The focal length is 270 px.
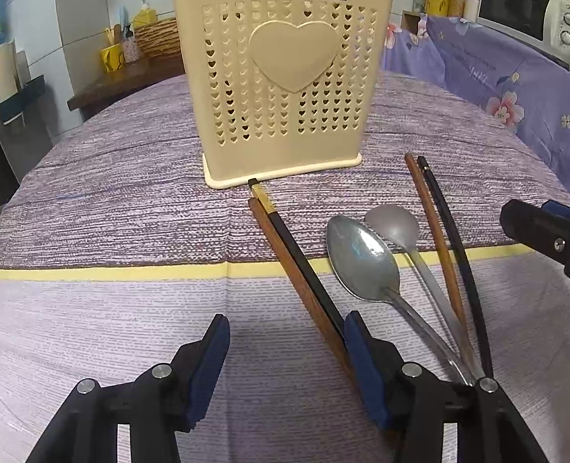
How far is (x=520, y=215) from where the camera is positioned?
0.090 m

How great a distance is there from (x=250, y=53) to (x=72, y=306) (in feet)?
0.627

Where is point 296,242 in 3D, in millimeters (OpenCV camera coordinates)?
(7, 7, 168)

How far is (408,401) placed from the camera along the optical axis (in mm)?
62

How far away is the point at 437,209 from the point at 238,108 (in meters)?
0.164

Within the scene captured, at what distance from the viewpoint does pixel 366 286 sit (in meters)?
0.138

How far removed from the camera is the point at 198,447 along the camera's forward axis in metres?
0.087

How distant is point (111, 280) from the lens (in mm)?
146

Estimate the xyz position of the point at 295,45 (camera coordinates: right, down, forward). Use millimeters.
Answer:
(6, -113, 136)

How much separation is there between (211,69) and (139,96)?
0.362m

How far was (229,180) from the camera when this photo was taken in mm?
202

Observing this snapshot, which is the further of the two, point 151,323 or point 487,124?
point 487,124

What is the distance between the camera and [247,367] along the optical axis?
115 mm

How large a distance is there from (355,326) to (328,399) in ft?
0.124

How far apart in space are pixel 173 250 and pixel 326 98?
0.145m

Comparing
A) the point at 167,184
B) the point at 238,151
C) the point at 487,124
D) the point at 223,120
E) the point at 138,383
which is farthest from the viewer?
the point at 487,124

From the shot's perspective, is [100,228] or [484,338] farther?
[100,228]

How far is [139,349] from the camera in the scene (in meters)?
0.117

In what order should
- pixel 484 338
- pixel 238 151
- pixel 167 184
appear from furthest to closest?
pixel 167 184 → pixel 238 151 → pixel 484 338

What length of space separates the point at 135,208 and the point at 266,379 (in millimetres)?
160

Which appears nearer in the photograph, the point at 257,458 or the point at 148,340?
the point at 257,458

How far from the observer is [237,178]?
20.3cm

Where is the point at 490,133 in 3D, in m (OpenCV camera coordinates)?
(0.311, -0.156, 0.309)
